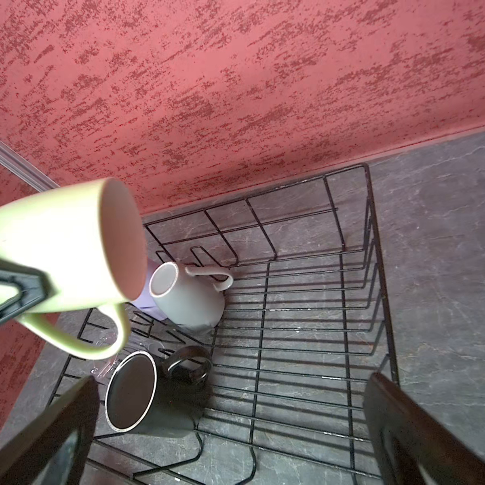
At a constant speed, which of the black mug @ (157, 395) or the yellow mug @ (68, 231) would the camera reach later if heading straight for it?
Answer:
the black mug
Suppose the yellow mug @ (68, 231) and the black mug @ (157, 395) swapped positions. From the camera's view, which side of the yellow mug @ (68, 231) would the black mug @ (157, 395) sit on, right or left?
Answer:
left
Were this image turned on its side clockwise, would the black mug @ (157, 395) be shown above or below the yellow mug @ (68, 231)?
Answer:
below
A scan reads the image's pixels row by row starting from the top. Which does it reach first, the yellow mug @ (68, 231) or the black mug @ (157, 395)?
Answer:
the yellow mug
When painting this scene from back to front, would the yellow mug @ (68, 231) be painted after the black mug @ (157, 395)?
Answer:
yes
